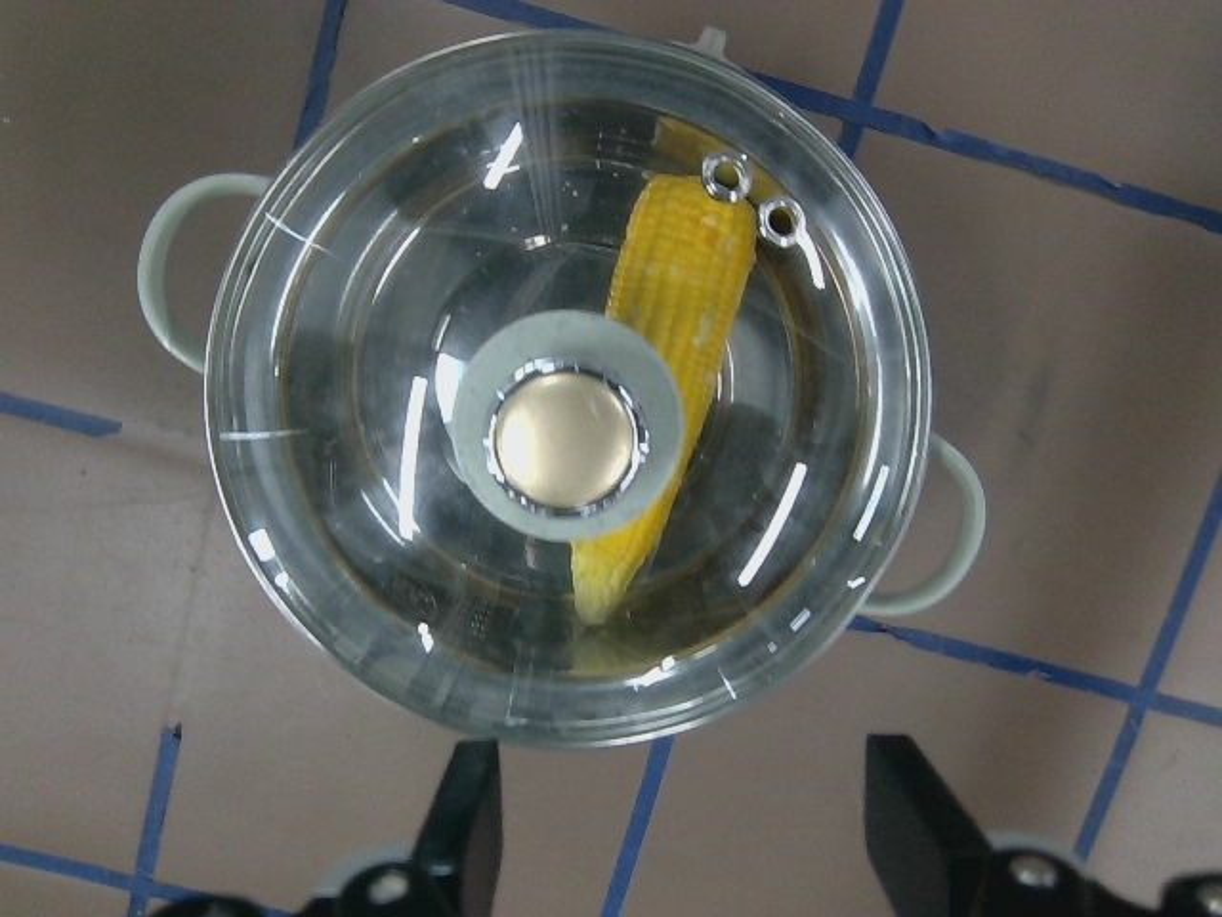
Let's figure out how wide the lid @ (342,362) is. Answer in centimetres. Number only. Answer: 24.2
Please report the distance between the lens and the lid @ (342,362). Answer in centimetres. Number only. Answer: 33.8
